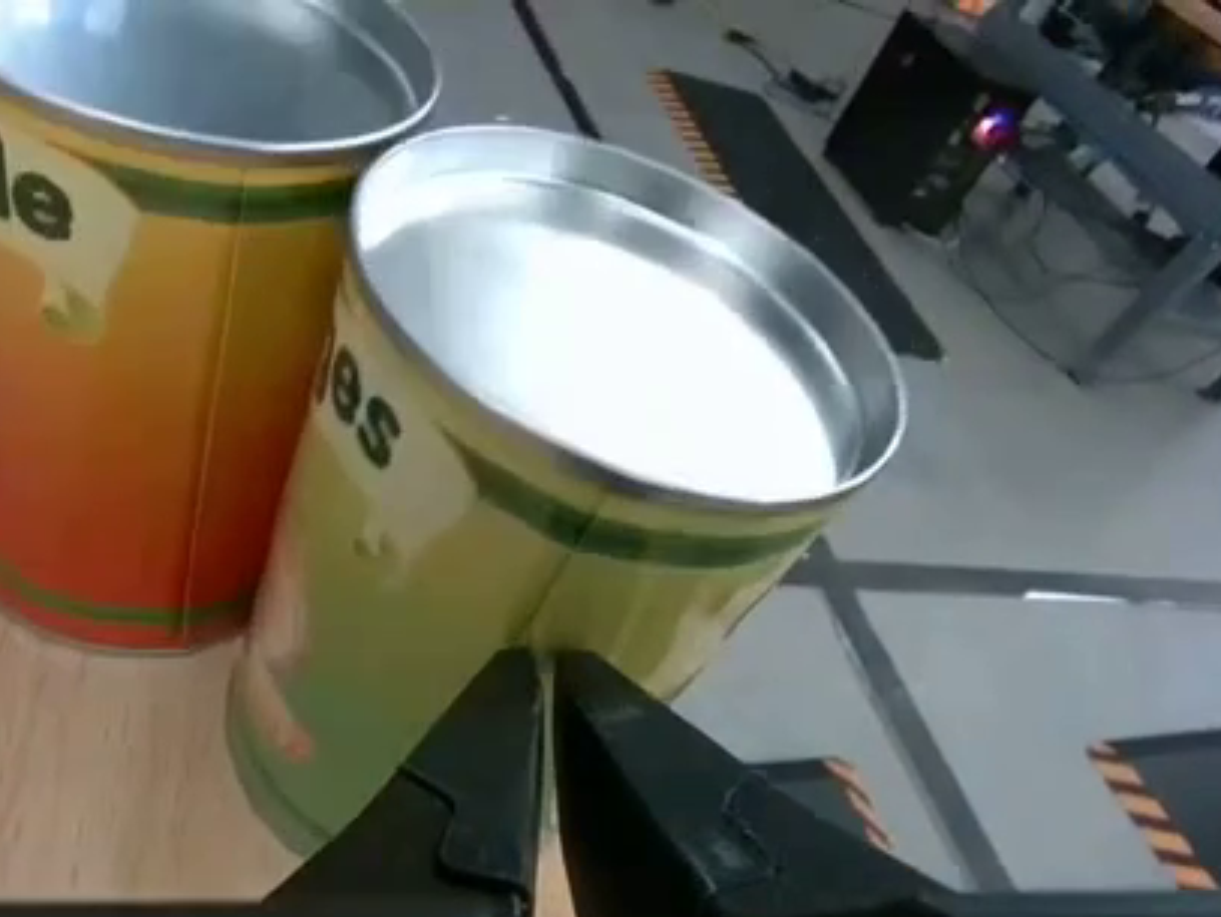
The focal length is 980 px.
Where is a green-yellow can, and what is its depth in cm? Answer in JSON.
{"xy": [551, 452], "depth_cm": 9.0}
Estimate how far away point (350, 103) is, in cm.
12.8
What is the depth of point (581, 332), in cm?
11.3
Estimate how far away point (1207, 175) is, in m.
2.530
